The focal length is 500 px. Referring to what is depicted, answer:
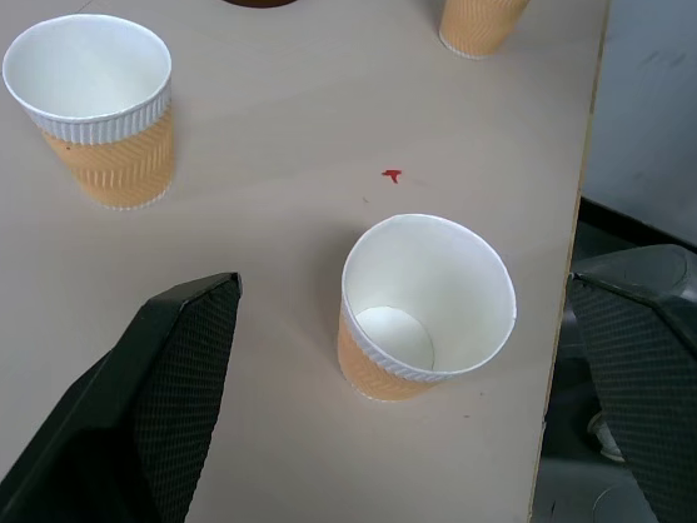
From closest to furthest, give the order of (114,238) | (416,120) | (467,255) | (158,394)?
(158,394)
(467,255)
(114,238)
(416,120)

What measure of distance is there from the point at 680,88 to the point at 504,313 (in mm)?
906

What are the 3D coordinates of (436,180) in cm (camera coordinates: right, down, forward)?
(6.0, -5.6, 33.8)

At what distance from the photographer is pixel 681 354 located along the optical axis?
0.070 m

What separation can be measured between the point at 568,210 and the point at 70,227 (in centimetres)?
32.3

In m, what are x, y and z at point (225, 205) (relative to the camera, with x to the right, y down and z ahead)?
(-0.077, -0.035, 0.308)

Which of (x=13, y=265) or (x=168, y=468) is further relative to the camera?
(x=13, y=265)

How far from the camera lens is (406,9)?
1.395ft

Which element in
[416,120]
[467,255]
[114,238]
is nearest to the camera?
[467,255]

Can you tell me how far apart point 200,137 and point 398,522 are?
0.855 feet

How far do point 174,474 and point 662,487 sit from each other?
73mm

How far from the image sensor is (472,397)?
0.275 metres

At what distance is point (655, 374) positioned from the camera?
7.6 centimetres

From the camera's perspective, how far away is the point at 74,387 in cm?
6.5

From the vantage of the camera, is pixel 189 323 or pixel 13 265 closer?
pixel 189 323

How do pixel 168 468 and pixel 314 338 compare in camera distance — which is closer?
pixel 168 468

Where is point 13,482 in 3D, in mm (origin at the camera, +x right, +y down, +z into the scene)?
(-39, 26, 57)

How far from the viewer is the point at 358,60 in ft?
1.266

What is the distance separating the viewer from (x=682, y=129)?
919 millimetres

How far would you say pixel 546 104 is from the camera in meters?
0.392

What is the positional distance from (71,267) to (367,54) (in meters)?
0.266

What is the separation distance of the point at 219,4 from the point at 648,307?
415mm

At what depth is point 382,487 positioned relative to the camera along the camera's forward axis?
9.74 inches
